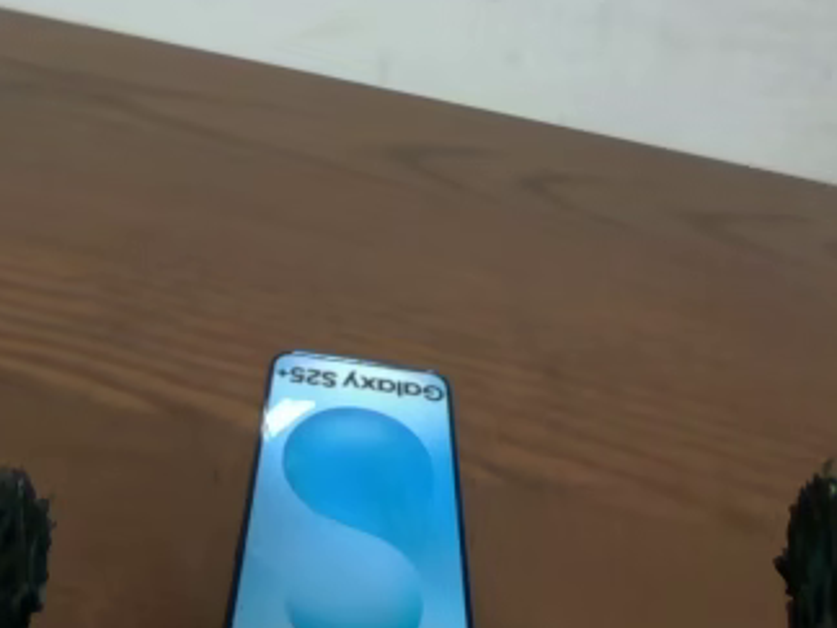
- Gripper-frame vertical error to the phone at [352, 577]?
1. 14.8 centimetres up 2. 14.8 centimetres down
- 2.
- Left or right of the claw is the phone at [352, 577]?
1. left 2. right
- 1.
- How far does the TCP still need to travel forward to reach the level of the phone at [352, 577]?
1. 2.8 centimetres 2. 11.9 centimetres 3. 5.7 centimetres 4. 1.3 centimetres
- 2.
